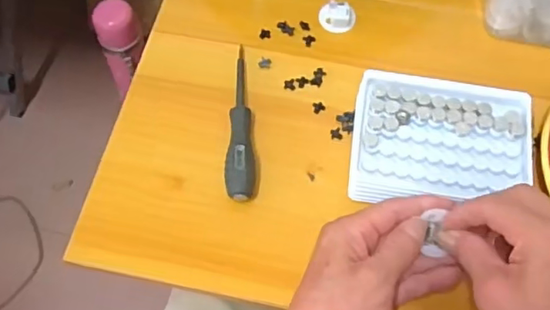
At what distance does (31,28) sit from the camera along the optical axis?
3.128 ft

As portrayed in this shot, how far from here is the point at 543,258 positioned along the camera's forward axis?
301 mm

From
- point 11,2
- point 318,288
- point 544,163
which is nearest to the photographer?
point 318,288

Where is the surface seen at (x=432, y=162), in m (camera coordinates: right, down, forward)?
(0.116, 0.005, 0.414)

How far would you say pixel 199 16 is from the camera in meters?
0.50

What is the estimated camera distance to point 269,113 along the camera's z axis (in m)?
0.46

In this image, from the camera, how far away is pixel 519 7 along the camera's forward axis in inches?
18.01

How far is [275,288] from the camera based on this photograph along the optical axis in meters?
0.43

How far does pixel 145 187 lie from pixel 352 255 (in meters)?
0.17

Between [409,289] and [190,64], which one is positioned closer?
[409,289]

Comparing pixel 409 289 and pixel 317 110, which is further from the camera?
pixel 317 110

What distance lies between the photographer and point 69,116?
3.527 feet

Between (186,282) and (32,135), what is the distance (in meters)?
0.73

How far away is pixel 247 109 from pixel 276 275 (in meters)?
0.13

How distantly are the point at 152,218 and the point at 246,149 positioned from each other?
0.09m

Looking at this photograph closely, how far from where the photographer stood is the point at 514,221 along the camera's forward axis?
0.32m

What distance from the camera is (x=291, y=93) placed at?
471 mm

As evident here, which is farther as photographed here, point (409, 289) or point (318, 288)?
point (409, 289)

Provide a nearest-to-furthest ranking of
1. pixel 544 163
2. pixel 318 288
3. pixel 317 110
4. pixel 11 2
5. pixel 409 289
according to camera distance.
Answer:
pixel 318 288
pixel 409 289
pixel 544 163
pixel 317 110
pixel 11 2

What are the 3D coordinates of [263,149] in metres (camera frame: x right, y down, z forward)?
(-0.009, -0.004, 0.448)

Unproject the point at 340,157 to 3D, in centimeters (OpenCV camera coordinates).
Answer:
(5.2, 0.2, 44.8)

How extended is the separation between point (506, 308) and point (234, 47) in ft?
0.97

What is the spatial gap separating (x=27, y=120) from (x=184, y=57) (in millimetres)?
658
